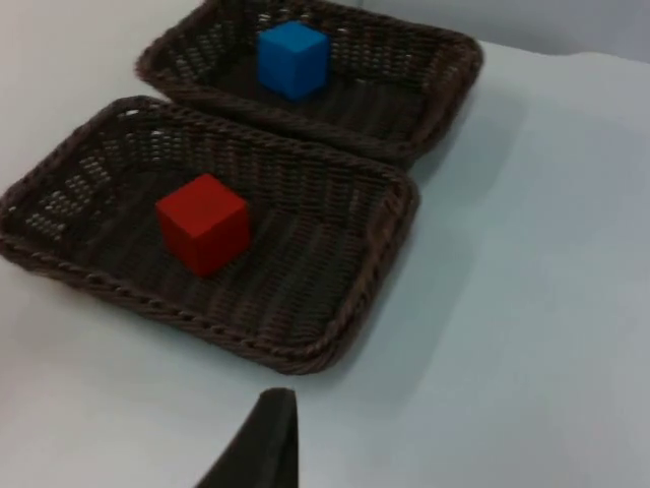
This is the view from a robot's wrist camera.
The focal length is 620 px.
The blue cube — how wide is it in reality?
A: 124 mm B: 21 mm C: 38 mm D: 68 mm
D
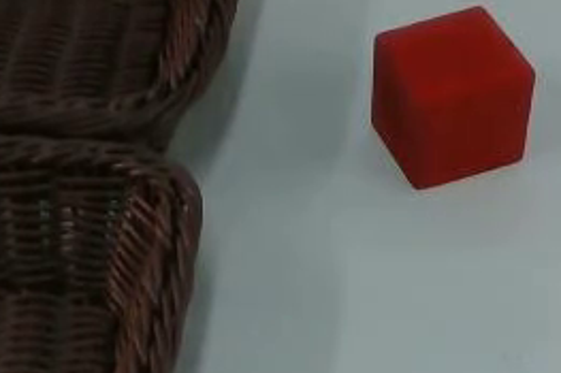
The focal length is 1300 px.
The red cube — how wide is it in reality?
A: 18 mm B: 45 mm C: 28 mm D: 71 mm
D
